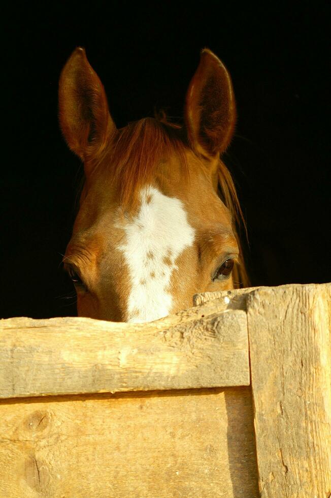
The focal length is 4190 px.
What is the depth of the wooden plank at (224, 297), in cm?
536.7
